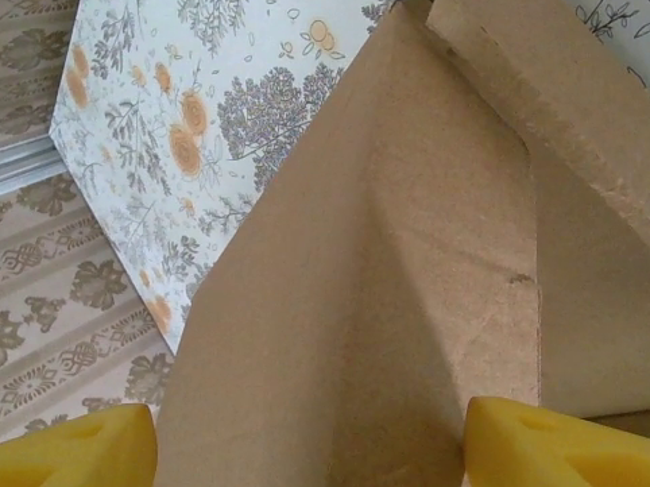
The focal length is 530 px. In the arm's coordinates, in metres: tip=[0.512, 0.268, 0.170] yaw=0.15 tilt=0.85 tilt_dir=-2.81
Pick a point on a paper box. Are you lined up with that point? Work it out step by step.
Paper box: pixel (459, 225)
Going straight down, the gripper lands at: (310, 425)
Error right in the image ~ -0.006 m, after correcting for the viewing angle (in raw pixels, the point is right of the landing spot)
Error up in the image ~ 0.017 m
Image right, in the arm's axes = (cos(yaw), sin(yaw)) = (cos(0.15), sin(0.15)) = (0.989, 0.149)
Image up, in the arm's axes = (-sin(yaw), cos(yaw)) = (-0.149, 0.989)
Move = error right * image right + error up * image up = -0.006 * (0.989, 0.149) + 0.017 * (-0.149, 0.989) = (-0.008, 0.016) m
Goal = tip + move = (0.512, 0.268) + (-0.008, 0.016) = (0.504, 0.284) m
Length of the move = sqrt((-0.008)**2 + 0.016**2) = 0.018 m
Lined up (within 0.02 m)? 0.018 < 0.02, so yes
